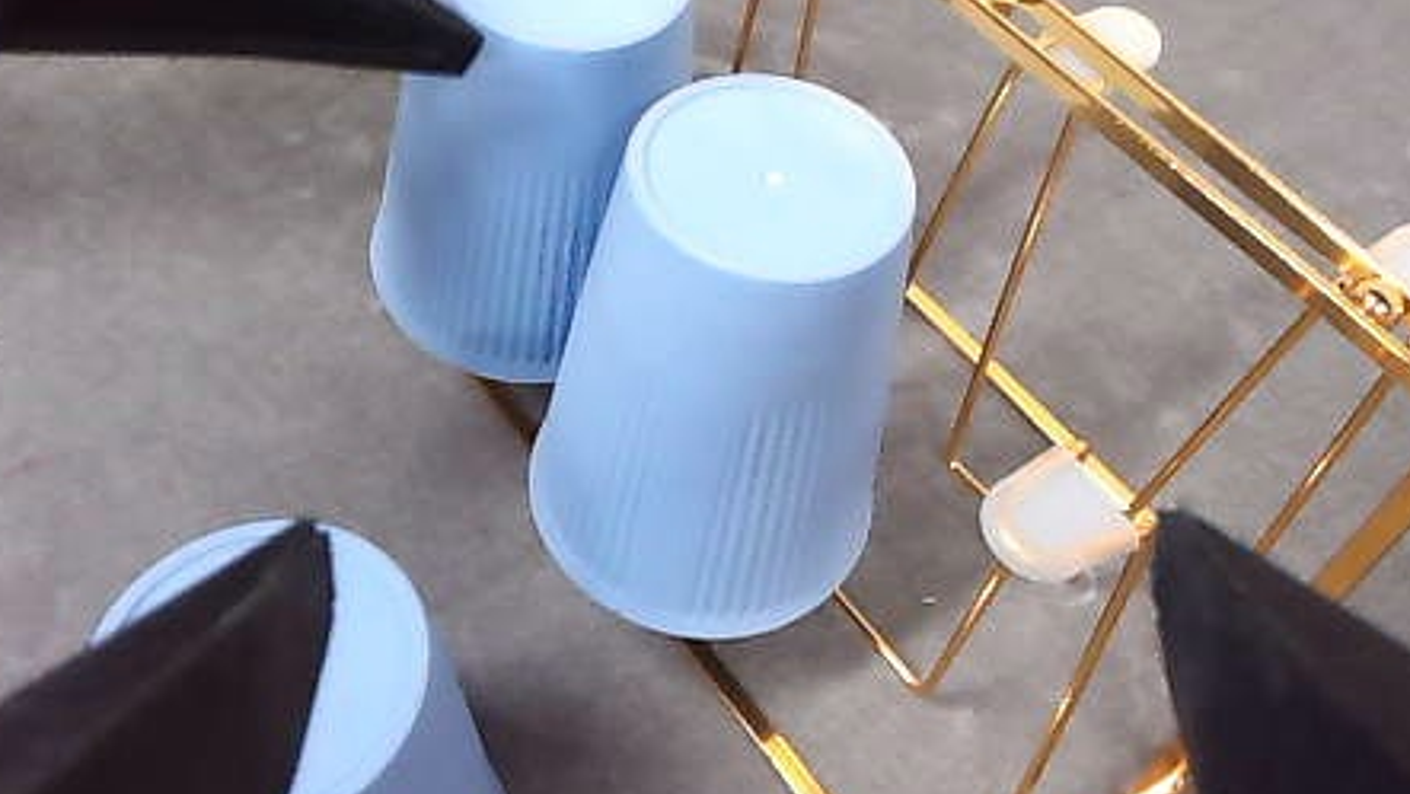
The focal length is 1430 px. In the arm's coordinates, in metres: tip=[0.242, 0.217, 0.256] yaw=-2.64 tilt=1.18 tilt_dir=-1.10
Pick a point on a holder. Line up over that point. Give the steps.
Holder: pixel (1232, 288)
Going straight down, the gripper lands: below the image
Error right in the image ≈ 0.175 m
Error up in the image ≈ 0.253 m
Image right, in the arm's axes = (cos(yaw), sin(yaw)) = (cos(-2.64), sin(-2.64)) = (-0.877, -0.481)
Image up, in the arm's axes = (-sin(yaw), cos(yaw)) = (0.481, -0.877)
Move = error right × image right + error up × image up = 0.175 × (-0.877, -0.481) + 0.253 × (0.481, -0.877) = (-0.032, -0.306) m
Goal = tip + move = (0.242, 0.217) + (-0.032, -0.306) = (0.210, -0.089) m
Length of the move = √((-0.032)² + (-0.306)²) = 0.308 m
Lined up before moving (within 0.02 m)? 0.308 ≥ 0.02, so no
